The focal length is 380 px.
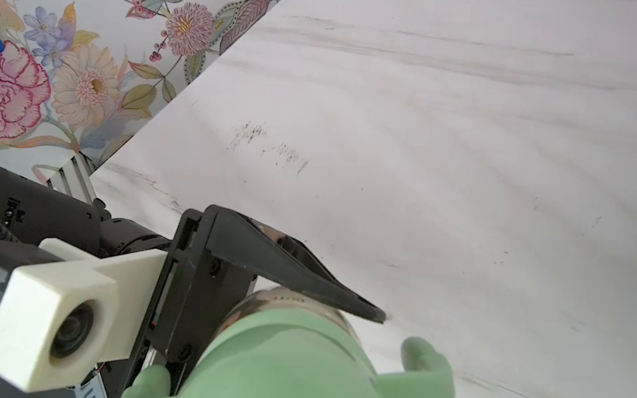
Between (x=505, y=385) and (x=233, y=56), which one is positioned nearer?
(x=505, y=385)

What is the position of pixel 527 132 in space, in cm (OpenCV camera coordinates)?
(22.1, -6.4, 43.8)

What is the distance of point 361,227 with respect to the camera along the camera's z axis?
1.460 ft

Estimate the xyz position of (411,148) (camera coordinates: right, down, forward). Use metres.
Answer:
(0.107, -0.055, 0.469)

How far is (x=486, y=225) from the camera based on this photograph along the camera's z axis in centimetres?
40.9

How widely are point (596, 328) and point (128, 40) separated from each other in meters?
0.695

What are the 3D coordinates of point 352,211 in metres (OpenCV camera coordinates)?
(0.038, 0.014, 0.456)

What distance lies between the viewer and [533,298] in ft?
1.218

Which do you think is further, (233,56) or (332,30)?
(233,56)

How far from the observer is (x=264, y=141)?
53.5 centimetres

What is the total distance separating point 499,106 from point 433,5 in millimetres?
179

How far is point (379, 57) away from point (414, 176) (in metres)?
0.179

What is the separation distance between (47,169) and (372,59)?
582mm

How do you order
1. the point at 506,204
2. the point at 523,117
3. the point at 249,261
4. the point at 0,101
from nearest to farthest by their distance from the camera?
the point at 249,261
the point at 506,204
the point at 523,117
the point at 0,101

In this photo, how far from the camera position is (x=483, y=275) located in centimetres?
39.0

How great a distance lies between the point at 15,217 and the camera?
172 mm

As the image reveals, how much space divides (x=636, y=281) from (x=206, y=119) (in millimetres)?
538

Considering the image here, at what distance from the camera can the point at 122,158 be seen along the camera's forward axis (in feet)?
1.982

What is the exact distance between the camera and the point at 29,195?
0.182 metres

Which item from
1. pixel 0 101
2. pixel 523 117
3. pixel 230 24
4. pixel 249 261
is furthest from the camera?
pixel 230 24

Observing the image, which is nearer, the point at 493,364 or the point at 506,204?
the point at 493,364

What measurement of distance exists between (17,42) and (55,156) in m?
0.191

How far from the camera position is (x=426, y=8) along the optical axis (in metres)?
0.549
